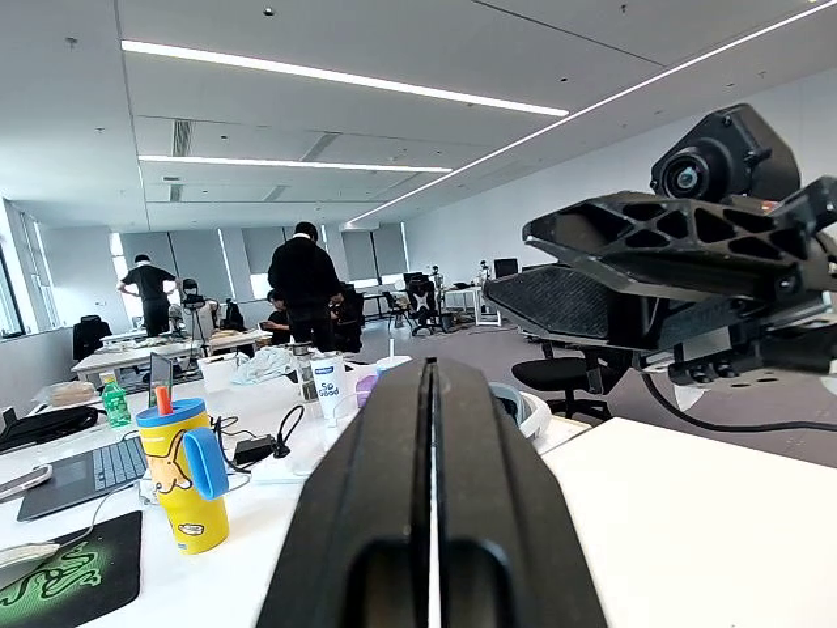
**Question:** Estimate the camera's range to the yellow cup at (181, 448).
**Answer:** around 52.7 cm

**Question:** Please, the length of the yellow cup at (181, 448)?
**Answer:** around 20.4 cm

